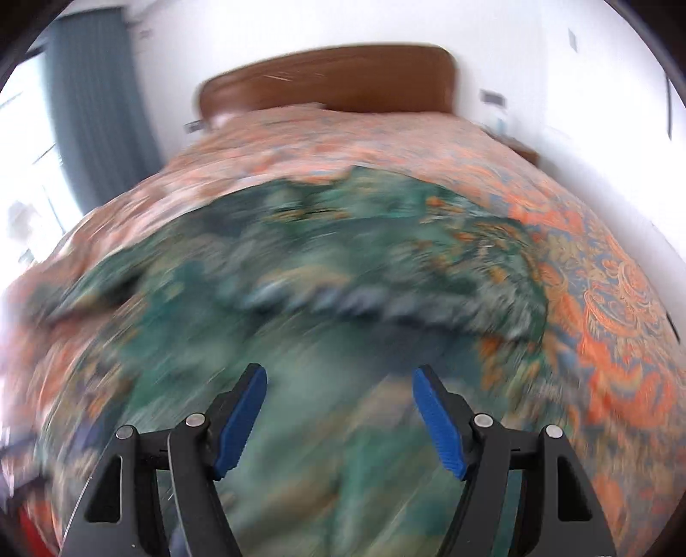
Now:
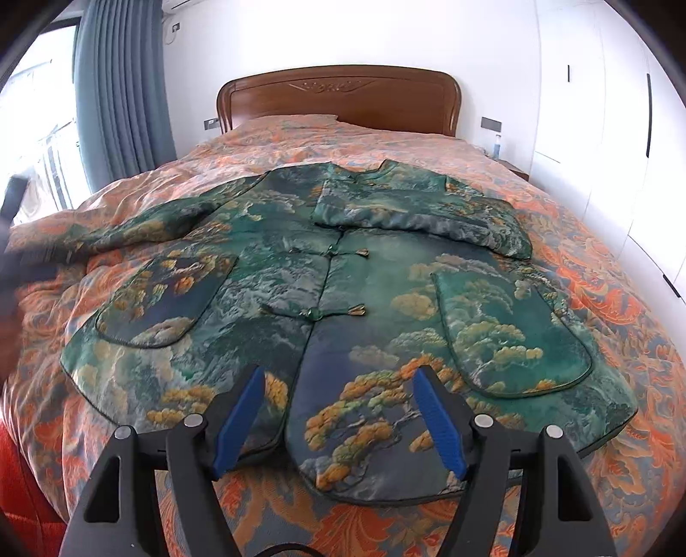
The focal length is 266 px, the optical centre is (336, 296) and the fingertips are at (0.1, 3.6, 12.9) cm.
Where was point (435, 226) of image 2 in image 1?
[390, 307]
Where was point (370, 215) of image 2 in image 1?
[288, 296]
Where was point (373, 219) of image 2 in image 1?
[291, 304]
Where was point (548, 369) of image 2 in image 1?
out of view
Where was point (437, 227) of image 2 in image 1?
[393, 307]
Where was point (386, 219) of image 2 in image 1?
[310, 302]
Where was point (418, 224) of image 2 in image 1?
[359, 307]
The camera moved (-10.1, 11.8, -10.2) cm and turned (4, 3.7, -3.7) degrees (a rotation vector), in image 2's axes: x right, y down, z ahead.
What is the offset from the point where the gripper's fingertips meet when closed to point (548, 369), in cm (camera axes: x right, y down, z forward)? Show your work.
In image 1: out of view, so can't triangulate
Depth: about 15.8 cm
Right of the camera: about 17.0 cm
Down from the camera: about 5.9 cm
Offset = (right, down, depth) - fingertips = (17.0, 5.9, 15.8) - (0.1, 3.6, 12.9) = (16.9, 2.3, 2.9) cm
Between the fingers? no
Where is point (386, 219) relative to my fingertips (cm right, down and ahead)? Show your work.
In image 1: (310, 302)
Lens distortion: small
Without the rotation = (310, 302) rotated by (-4, -3.7, 3.7) degrees = (291, 318)
Parallax in y = 318 - 219 = 99 px
Pixels from centre = 318 - 296 = 22 px
Depth = (focal length * move down - pixels from centre * move ahead) / parallax = (266 * 11.8 - 22 * (-10.2)) / 99 = (3138.8 - (-224.4)) / 99 = 3363.2 / 99 = 34.0 cm
Right of the camera: about 6.5 cm
Down from the camera: about -10.4 cm
Offset = (right, down, depth) - fingertips = (6.5, -10.4, 34.0) - (0.1, 3.6, 12.9) = (6.4, -14.0, 21.1) cm
Between the fingers? no
